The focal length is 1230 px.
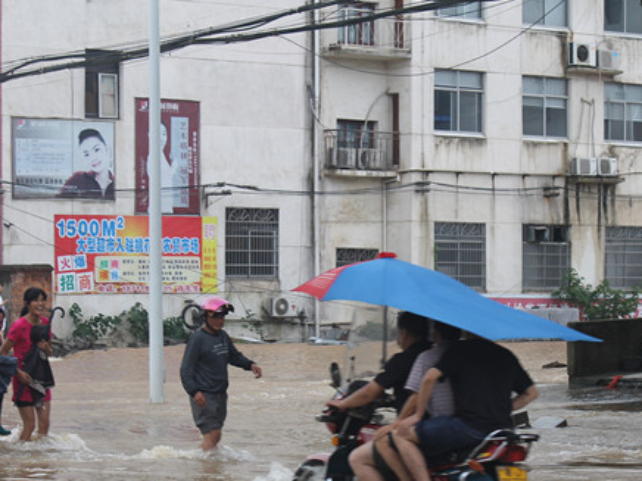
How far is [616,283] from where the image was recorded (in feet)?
127

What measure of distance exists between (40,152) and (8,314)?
444 centimetres

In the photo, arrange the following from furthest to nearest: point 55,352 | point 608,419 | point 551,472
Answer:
1. point 55,352
2. point 608,419
3. point 551,472

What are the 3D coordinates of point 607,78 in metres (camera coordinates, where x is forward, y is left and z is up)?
(38.55, -8.89, 5.02)

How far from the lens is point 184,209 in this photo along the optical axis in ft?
111

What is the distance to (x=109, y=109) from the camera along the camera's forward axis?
109 feet

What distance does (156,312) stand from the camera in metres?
18.3

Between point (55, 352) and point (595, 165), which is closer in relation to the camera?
point (55, 352)

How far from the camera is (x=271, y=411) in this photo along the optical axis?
1738cm

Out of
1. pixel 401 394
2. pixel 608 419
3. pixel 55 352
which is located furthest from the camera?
pixel 55 352

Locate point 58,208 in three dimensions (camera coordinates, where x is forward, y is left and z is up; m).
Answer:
(32.40, 6.88, 0.84)

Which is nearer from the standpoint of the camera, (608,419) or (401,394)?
(401,394)

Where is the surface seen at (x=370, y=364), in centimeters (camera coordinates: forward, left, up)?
(872, -35, -88)

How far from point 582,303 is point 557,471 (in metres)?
26.2

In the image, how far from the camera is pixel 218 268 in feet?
113

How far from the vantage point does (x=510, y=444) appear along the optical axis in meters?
7.20

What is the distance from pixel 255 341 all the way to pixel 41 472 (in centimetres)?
2264

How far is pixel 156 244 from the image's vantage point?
18.5 meters

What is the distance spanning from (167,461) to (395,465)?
4.68 m

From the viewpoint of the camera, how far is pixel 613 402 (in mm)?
16426

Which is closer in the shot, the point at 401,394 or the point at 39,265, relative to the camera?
the point at 401,394

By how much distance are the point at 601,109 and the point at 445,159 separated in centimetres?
585

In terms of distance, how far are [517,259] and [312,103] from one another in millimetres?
7795
